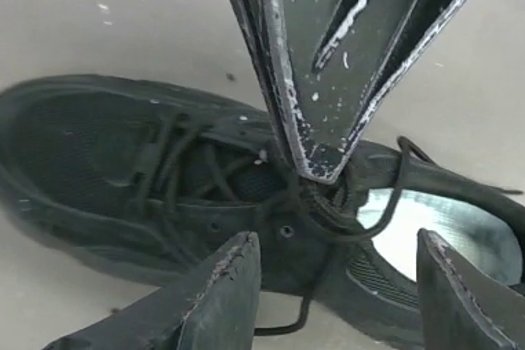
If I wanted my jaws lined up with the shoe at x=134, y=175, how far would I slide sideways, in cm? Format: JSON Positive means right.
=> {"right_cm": -8.3}
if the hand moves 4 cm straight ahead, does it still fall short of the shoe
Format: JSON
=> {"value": true}
